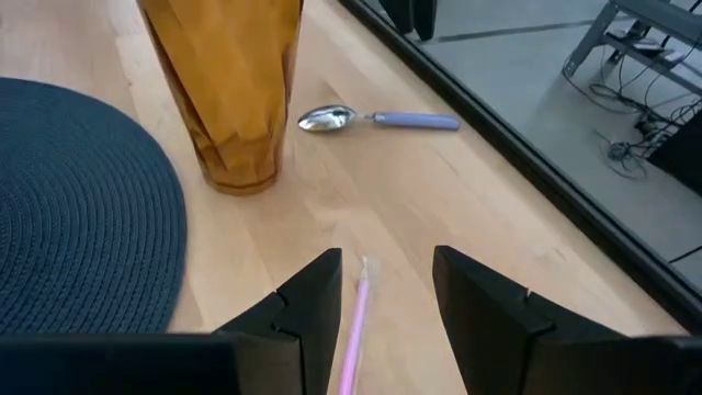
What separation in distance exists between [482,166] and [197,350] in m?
0.33

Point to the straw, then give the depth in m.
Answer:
(357,318), 0.221 m

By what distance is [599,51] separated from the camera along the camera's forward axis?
2600mm

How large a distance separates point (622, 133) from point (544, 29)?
1280 millimetres

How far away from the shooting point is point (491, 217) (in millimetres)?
294

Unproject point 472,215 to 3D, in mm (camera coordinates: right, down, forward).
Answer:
(99, 13, 291)

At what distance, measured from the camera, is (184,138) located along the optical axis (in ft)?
0.97

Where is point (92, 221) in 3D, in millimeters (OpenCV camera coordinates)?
(-172, 14, 234)

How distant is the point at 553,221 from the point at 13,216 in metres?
0.40

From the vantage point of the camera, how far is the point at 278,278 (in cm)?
23.1

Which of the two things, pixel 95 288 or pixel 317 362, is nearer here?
pixel 317 362

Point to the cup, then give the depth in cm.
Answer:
[225, 76], 18.8 cm

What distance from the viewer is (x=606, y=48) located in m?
2.57

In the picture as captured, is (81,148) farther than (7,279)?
Yes

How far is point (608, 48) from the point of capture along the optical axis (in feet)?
8.42

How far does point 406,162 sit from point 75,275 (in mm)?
253

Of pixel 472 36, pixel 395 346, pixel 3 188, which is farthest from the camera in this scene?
pixel 472 36

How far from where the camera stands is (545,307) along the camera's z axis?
0.218 feet

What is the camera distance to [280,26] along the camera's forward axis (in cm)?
17.9
